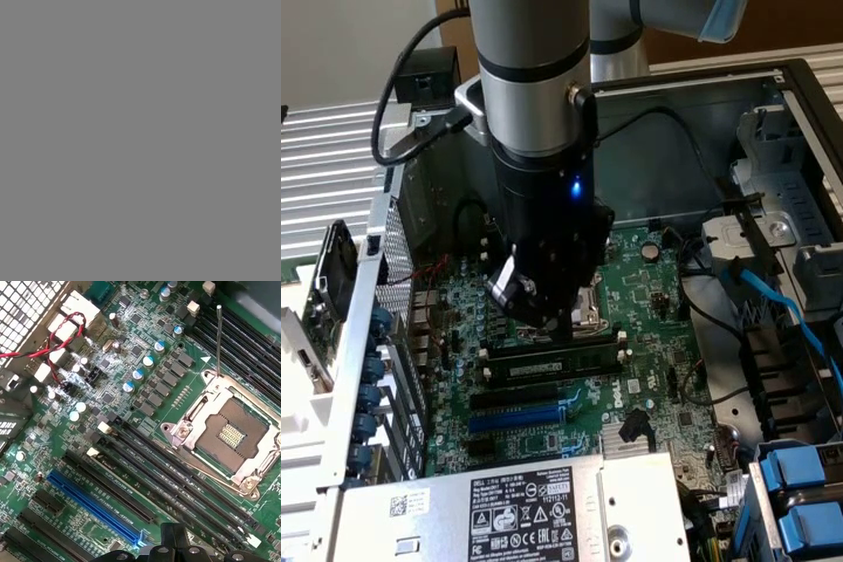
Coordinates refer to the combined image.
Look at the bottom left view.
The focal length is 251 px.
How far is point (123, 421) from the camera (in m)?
0.20
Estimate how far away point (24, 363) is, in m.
0.19
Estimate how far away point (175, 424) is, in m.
0.21
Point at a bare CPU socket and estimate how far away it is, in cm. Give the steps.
Location: (231, 433)
Edge pixels: (202, 471), (258, 398)
Size in pixels = √((258 - 202)² + (471 - 398)²) = 92 px
Physical size ≈ 7.7 cm
Distance = focal length · physical size / size in pixels = 251 · 7.7 / 92 = 21.0 cm
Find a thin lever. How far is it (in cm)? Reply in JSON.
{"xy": [219, 338], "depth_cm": 16.0}
